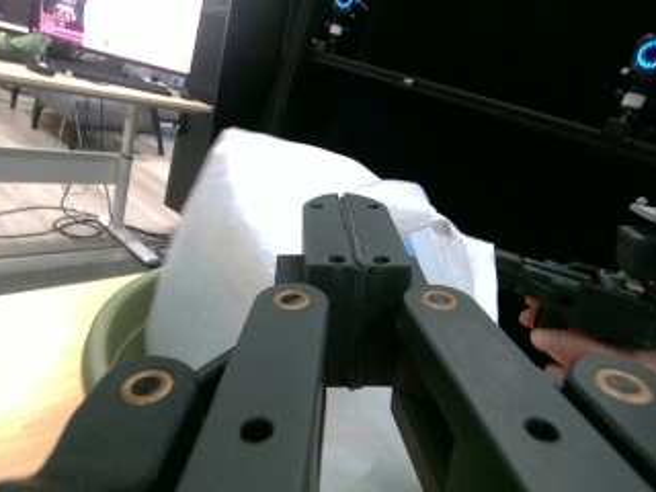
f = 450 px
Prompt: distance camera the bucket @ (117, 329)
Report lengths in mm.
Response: approximately 232 millimetres

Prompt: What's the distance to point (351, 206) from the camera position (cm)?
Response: approximately 12 centimetres

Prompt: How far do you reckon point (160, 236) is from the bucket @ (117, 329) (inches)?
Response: approximately 84 inches

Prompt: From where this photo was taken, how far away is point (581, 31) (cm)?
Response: approximately 111 centimetres

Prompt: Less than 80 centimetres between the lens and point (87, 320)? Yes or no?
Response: yes

